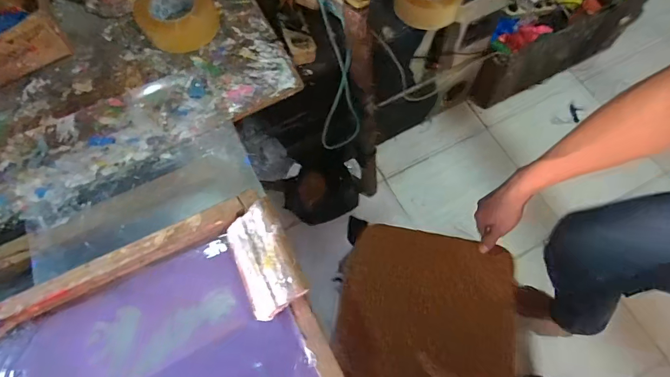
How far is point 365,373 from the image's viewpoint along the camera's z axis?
0.667 m

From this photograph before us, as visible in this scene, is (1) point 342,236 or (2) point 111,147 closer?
(2) point 111,147

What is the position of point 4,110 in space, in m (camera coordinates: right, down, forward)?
(-0.534, -0.126, 0.650)

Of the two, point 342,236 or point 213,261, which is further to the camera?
point 342,236

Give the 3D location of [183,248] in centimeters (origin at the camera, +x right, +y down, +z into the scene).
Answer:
(-20.9, 8.2, 55.6)

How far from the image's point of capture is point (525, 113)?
4.323 feet

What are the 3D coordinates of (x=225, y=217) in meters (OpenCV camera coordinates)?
(-0.152, 0.040, 0.561)

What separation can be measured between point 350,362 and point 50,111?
0.642 metres

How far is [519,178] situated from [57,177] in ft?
2.281

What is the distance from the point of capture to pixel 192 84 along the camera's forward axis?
2.192 ft

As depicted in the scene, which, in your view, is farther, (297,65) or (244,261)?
(297,65)

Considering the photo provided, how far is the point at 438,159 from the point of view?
4.231 ft

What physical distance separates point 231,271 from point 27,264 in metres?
0.291

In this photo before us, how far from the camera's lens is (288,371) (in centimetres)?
51.7

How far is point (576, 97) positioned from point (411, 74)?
64.5cm

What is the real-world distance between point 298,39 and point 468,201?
0.743 m

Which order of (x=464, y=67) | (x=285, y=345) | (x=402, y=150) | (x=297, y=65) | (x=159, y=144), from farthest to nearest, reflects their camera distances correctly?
(x=402, y=150) > (x=464, y=67) > (x=297, y=65) > (x=159, y=144) > (x=285, y=345)

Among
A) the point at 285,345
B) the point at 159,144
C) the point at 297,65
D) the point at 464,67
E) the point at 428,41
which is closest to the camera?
the point at 285,345

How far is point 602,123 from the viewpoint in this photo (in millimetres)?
457

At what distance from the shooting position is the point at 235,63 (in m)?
0.686

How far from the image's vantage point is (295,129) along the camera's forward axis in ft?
3.348

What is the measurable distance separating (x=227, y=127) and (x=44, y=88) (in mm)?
316

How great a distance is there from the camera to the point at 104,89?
672 millimetres
